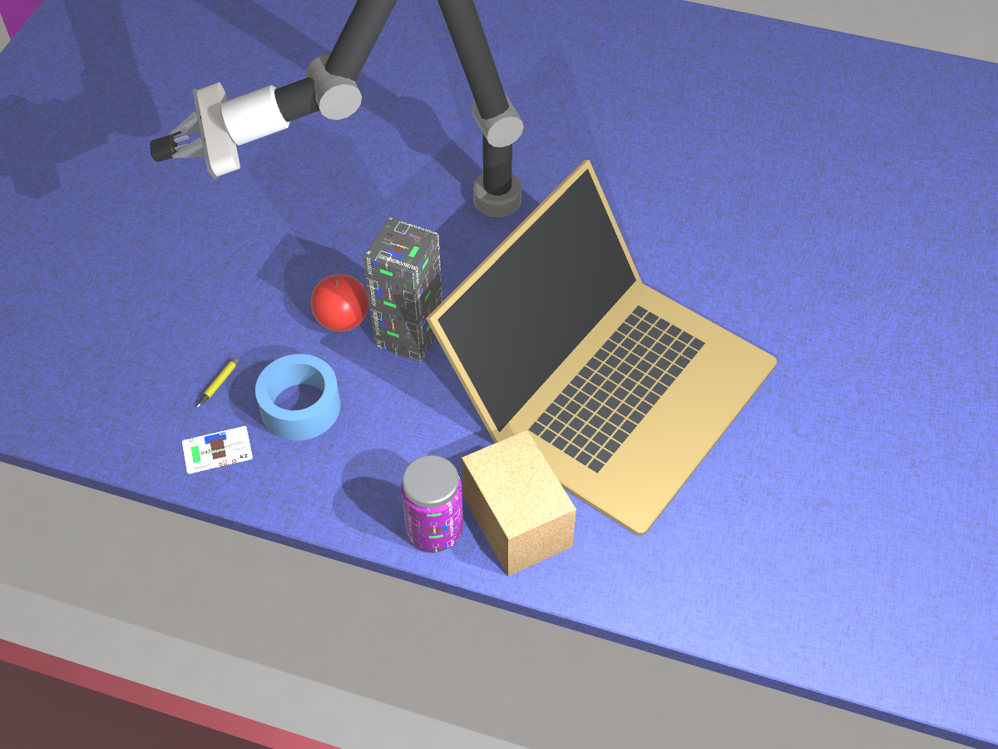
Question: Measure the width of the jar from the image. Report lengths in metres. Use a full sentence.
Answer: The jar measures 0.07m across.

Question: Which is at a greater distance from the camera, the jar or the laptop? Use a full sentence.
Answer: Of the jar and the laptop, the one farther from the camera is the laptop.

